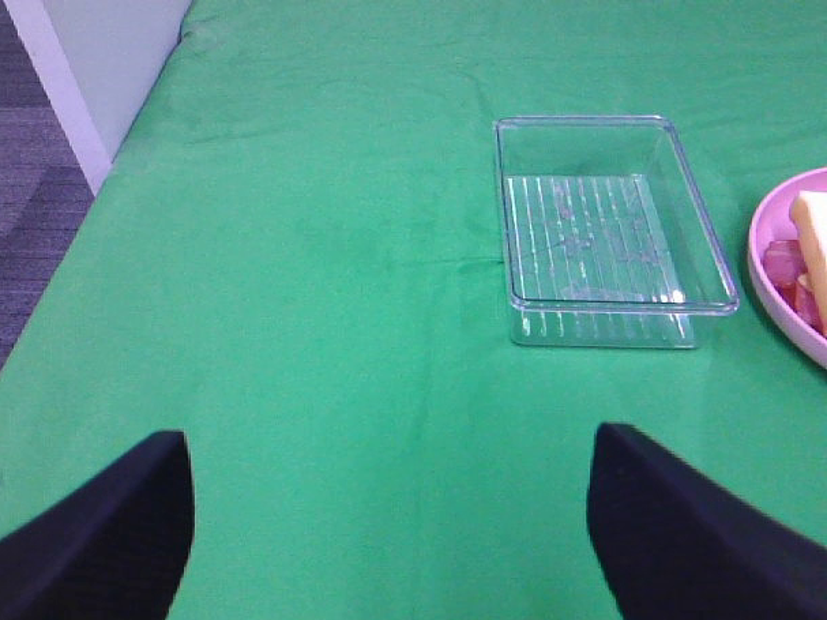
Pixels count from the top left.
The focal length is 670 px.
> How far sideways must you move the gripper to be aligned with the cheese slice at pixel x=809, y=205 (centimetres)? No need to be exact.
right by 28 cm
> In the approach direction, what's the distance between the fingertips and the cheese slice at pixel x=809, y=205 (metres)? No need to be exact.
0.34 m
